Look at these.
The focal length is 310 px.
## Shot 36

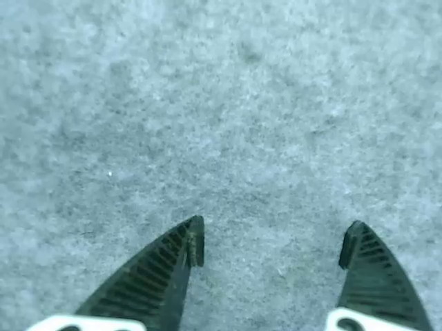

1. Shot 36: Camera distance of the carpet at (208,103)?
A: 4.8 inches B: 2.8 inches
A
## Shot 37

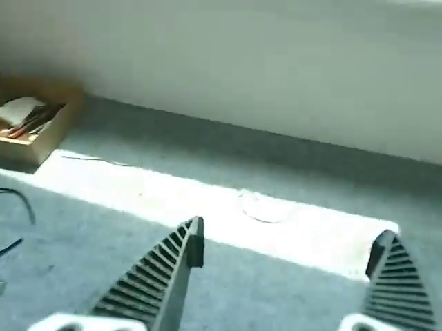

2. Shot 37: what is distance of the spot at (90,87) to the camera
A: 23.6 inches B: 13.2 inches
A
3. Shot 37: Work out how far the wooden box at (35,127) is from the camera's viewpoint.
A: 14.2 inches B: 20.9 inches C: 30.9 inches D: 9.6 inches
B
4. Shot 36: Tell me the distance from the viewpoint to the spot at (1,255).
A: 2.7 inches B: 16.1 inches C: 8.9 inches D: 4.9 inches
D
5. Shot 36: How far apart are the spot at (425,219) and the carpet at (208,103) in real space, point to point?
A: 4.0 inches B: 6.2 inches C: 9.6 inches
A
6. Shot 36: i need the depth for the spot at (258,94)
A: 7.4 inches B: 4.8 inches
B
